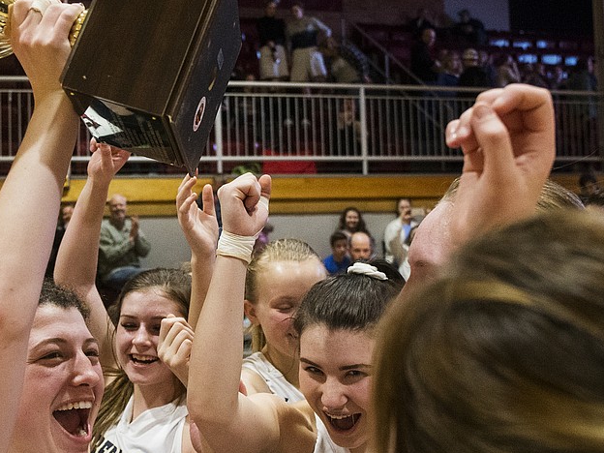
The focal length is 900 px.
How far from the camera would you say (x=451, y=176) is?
1002 cm

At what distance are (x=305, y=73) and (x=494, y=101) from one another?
31.8 ft

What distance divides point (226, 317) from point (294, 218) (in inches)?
304

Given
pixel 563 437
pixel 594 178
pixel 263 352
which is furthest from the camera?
pixel 594 178

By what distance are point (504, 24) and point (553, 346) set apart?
48.5 feet

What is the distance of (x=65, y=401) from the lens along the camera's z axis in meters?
1.68

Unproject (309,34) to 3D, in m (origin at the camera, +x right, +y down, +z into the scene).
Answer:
(0.08, -2.28, 10.84)

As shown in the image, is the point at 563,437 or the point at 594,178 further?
the point at 594,178

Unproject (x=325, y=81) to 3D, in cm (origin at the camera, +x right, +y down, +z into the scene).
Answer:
(27, -173, 1092)

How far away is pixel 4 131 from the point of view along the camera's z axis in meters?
9.79

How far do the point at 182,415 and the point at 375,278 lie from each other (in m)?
0.72

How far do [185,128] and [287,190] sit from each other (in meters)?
8.12

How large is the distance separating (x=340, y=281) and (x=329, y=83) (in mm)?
8391

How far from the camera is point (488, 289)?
744 millimetres

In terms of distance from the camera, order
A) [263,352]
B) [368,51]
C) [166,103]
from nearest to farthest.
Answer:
1. [166,103]
2. [263,352]
3. [368,51]

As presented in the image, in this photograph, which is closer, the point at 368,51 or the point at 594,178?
the point at 594,178

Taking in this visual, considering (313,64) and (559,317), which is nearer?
(559,317)

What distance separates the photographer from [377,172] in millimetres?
10821

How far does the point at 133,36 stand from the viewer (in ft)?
4.12

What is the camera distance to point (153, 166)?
31.5ft

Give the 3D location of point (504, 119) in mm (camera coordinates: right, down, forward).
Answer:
(272, -144, 1256)

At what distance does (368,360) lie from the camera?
2053mm

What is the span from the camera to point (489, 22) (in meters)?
14.6
